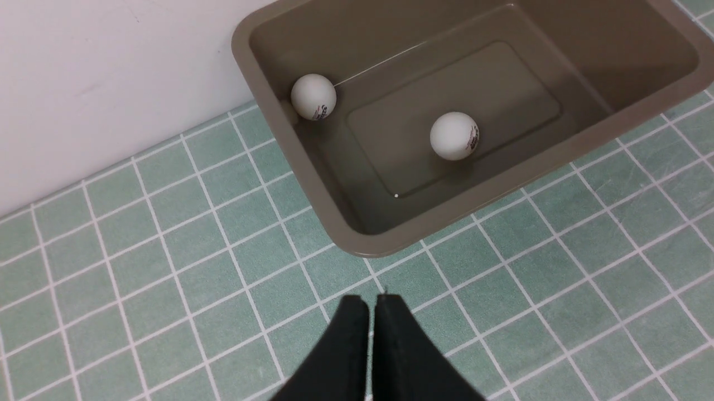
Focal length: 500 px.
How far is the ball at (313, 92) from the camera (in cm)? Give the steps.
Actual size ≈ 4.0 cm
Endpoints: (313, 73), (313, 120)
Size in the image = 120 - 73 = 47 px
Depth = focal length * actual size / size in the image = 500 * 4.0 / 47 = 42.6 cm
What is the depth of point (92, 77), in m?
0.379
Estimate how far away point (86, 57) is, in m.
0.363
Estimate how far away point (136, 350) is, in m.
0.390
